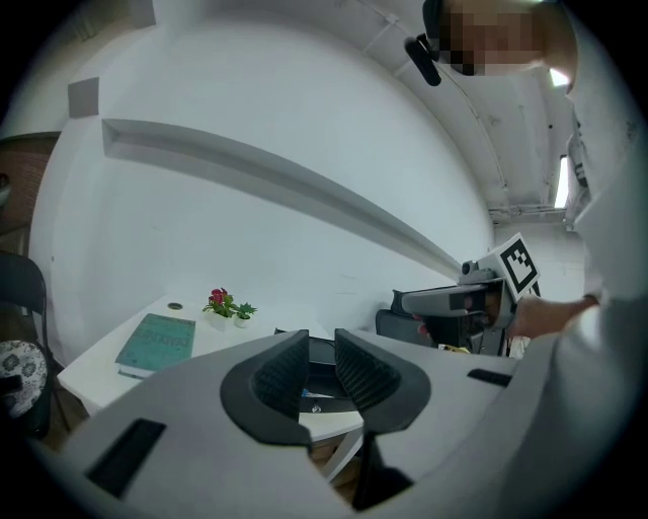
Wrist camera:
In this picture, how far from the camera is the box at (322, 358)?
approximately 39.8 centimetres

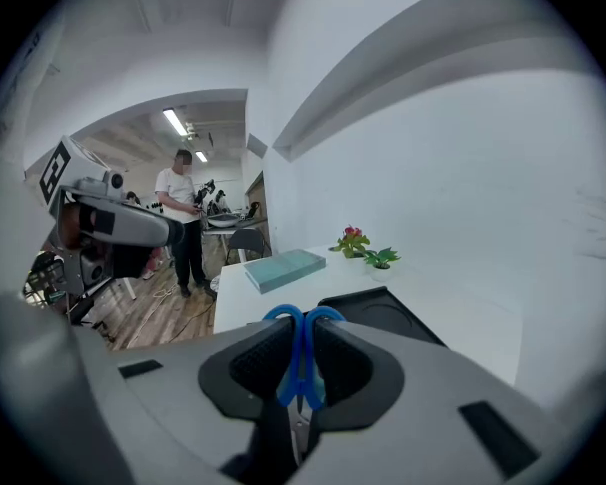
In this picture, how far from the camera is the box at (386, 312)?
approximately 21.5 centimetres

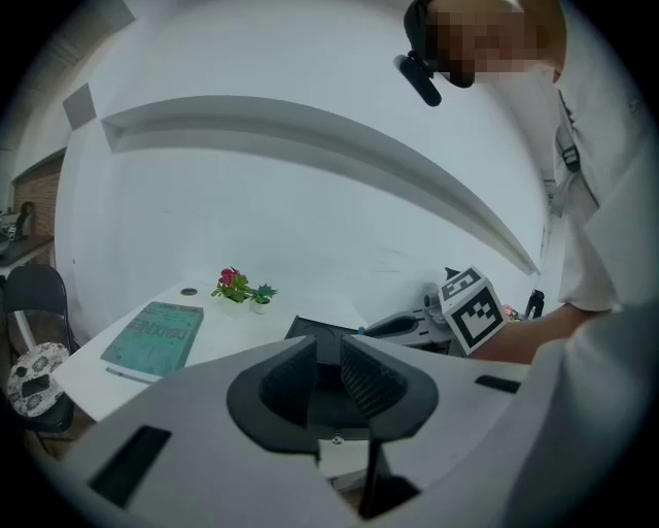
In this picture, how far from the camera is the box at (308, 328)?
approximately 37.7 centimetres

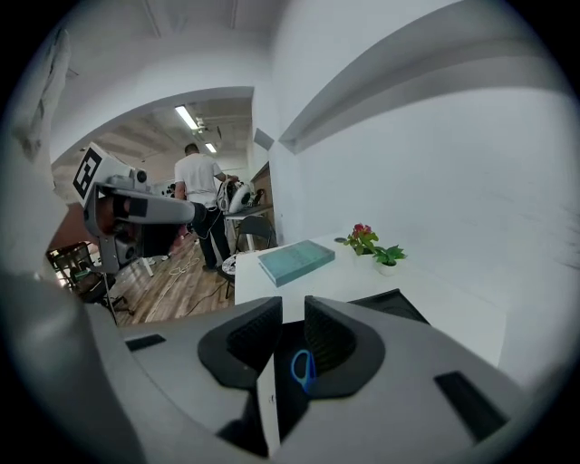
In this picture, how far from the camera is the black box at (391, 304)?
approximately 20.9 centimetres

